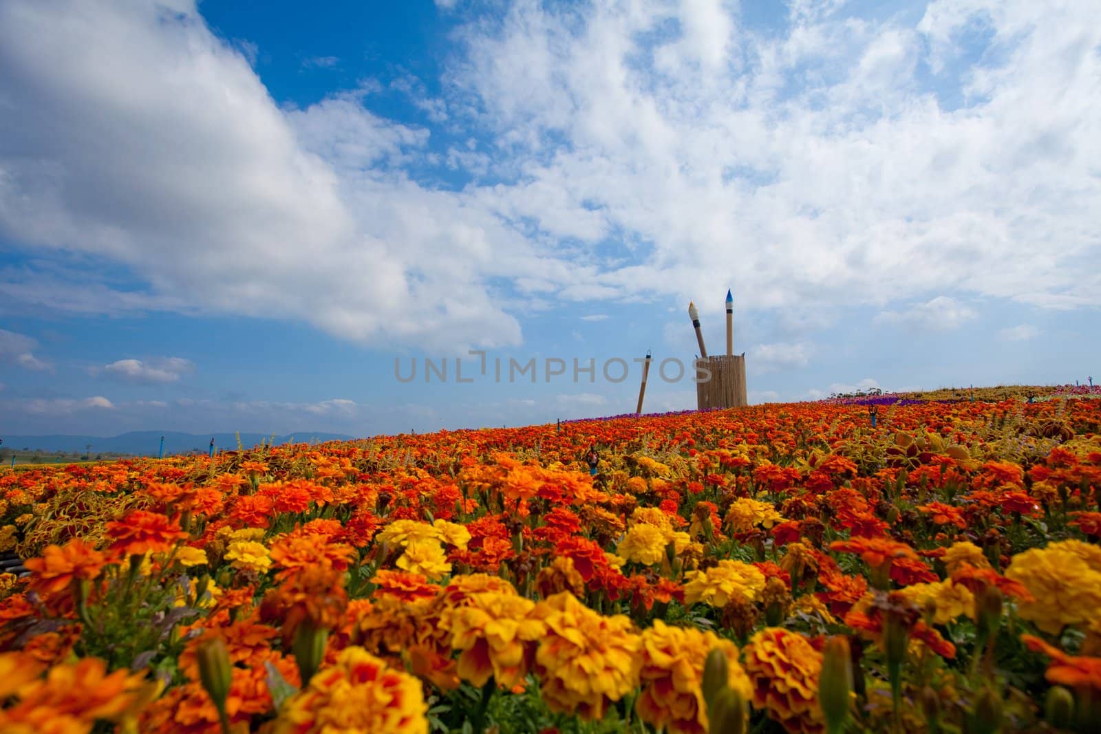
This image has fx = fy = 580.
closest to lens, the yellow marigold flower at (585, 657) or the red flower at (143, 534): The yellow marigold flower.
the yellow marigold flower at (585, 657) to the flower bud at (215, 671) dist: 15.5 centimetres.
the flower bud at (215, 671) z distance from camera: 23.3 centimetres.
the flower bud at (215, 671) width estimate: 1.3 centimetres.
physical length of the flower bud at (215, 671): 2.9 centimetres.
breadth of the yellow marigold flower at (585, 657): 5.0 centimetres.
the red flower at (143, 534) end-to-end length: 4.8 centimetres.
